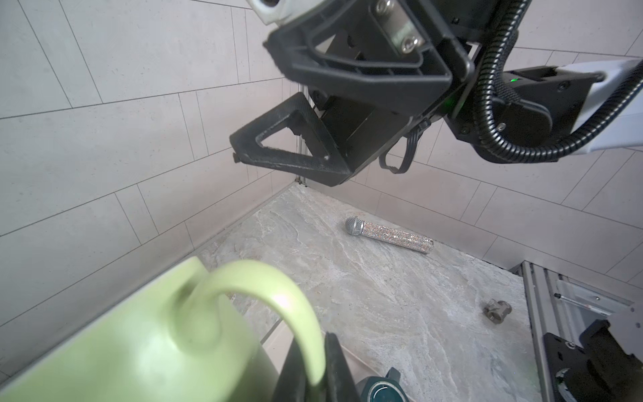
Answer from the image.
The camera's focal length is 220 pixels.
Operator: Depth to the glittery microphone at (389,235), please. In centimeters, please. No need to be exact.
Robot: 61cm.
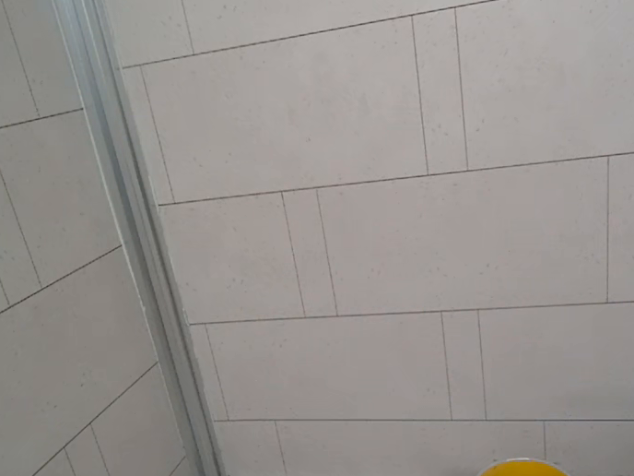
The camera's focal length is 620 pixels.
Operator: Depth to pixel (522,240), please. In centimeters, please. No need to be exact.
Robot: 58cm.
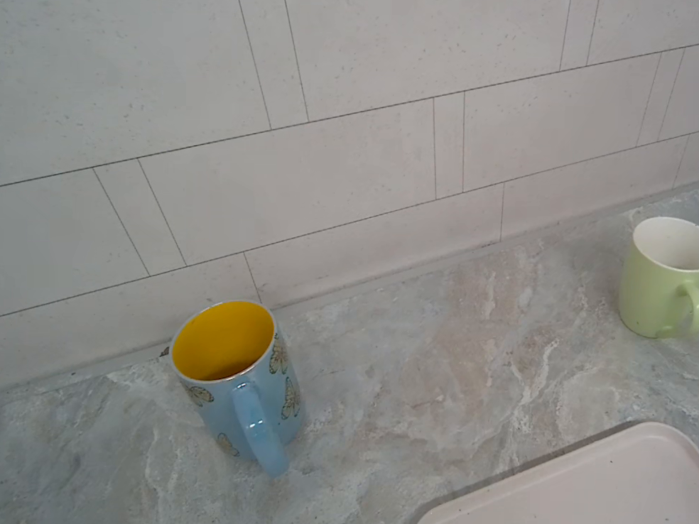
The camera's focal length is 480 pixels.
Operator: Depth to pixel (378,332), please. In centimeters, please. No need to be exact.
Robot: 54cm.
